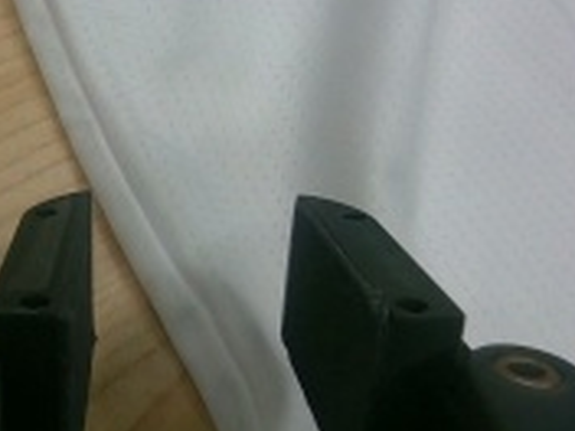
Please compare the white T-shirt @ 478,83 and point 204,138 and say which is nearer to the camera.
Point 204,138, I think.
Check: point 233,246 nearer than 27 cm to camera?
Yes
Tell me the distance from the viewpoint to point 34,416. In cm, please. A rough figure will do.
The depth is 7 cm.
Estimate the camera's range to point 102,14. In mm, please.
149 mm or so.
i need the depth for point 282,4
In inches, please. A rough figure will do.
Estimated at 6 in.
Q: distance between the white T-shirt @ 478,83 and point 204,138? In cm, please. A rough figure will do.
About 7 cm, straight-line.
